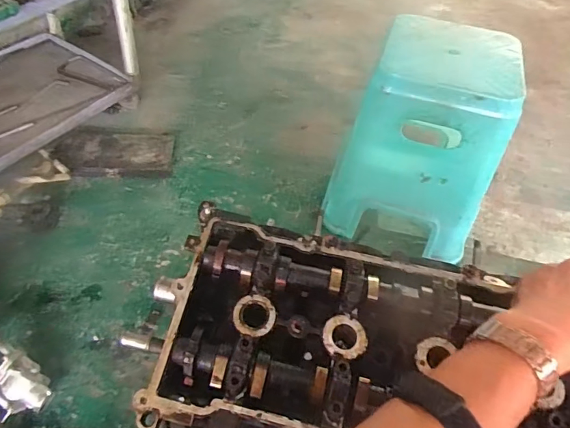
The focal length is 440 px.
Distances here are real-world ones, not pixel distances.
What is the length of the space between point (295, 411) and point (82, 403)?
66.3 centimetres

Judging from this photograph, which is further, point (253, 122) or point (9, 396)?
point (253, 122)

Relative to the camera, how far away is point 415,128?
90.3 centimetres

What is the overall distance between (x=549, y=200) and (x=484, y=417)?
3.909ft

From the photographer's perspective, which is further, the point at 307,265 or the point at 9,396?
the point at 9,396

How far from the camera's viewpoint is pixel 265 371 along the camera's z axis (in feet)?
1.303

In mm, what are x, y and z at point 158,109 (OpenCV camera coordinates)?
(-398, -330, 1357)

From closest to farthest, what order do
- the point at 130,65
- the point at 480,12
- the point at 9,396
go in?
1. the point at 9,396
2. the point at 130,65
3. the point at 480,12

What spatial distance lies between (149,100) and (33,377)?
34.38 inches

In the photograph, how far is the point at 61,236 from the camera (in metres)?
1.067

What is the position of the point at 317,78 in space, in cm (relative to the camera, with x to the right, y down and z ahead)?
(10.3, -44.5, 144.1)

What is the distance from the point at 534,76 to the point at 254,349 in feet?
5.808

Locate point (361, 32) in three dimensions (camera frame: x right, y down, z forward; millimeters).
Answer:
(290, -697, 1681)

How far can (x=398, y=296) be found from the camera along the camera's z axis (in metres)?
0.438

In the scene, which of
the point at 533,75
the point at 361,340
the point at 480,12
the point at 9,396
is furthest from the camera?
the point at 480,12

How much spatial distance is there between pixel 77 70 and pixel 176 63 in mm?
375

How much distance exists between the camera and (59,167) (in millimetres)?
1137

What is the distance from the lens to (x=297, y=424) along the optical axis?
394mm

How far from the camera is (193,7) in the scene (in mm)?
1800

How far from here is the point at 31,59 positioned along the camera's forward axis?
1.274 meters

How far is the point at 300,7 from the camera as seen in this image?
5.905ft

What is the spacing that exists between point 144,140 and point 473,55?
877mm
